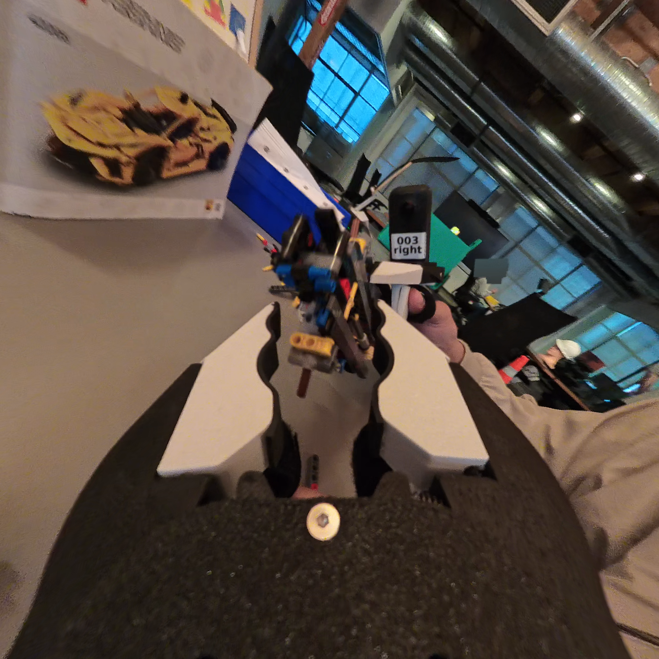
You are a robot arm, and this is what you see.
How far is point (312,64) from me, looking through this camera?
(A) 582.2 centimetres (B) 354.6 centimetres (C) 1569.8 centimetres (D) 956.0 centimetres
B
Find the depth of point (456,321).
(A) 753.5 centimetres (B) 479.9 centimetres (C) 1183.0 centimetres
B
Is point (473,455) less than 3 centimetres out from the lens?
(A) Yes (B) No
B
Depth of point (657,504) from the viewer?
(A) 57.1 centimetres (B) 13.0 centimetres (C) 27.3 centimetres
C
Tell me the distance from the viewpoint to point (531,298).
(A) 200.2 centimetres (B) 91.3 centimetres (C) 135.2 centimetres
C
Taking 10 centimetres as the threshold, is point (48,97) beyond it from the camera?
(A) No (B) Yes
B
